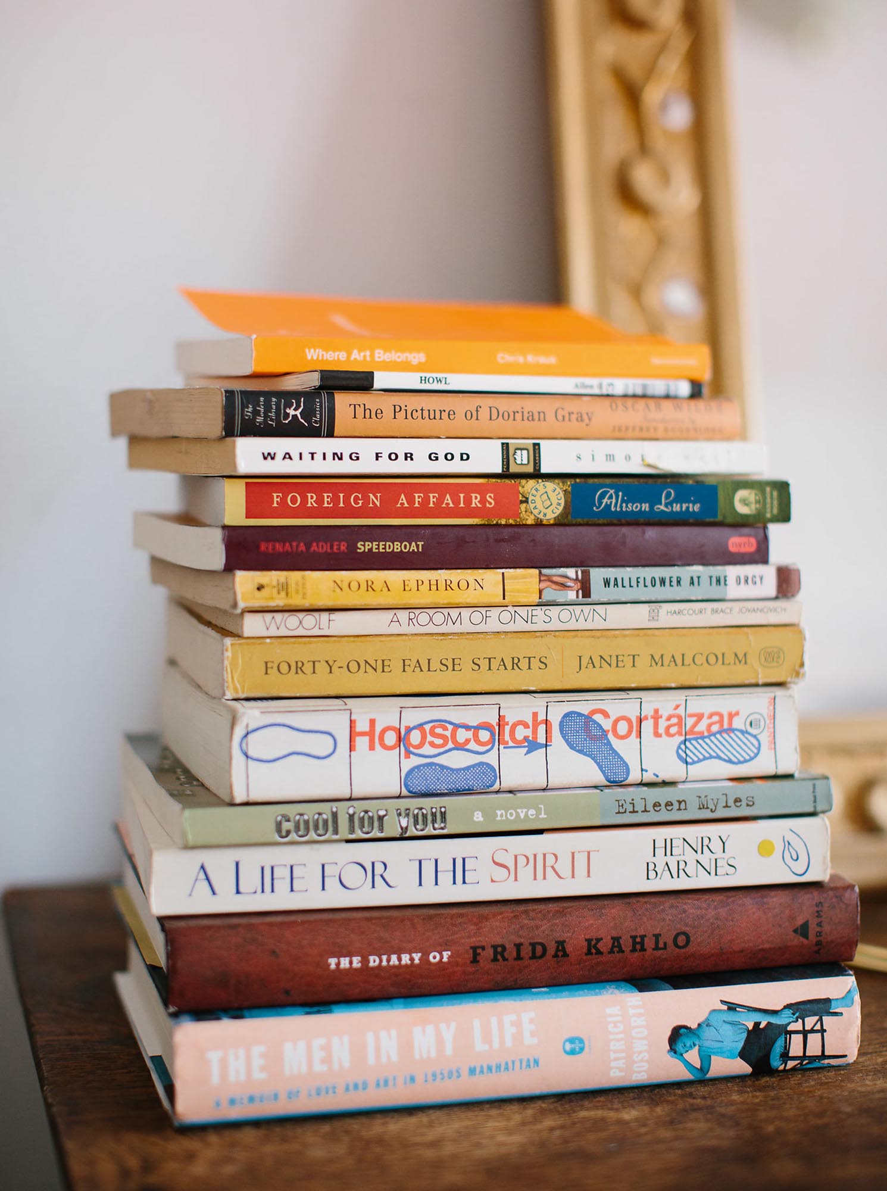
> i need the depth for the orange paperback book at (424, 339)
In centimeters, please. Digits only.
60.1
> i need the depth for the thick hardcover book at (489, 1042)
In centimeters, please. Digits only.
55.5
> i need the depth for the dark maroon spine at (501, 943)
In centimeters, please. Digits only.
56.6
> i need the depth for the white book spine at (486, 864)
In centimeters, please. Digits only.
57.1
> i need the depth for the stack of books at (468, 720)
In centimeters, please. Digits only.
57.9
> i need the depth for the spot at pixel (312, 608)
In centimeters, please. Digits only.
57.6
